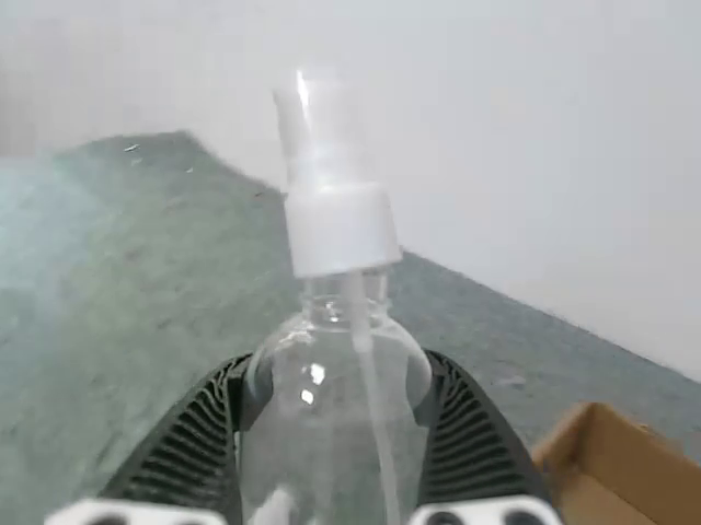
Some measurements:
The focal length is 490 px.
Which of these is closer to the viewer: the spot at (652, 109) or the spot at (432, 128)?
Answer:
spot at (652, 109)
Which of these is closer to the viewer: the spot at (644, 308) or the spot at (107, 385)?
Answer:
spot at (107, 385)
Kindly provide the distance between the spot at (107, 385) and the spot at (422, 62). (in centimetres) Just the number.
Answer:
36.3
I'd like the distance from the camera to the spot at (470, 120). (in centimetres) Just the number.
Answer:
44.0
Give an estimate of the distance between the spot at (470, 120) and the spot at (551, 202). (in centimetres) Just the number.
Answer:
10.1
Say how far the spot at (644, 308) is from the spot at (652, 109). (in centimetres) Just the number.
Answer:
17.4
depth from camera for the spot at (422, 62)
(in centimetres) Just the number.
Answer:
44.5
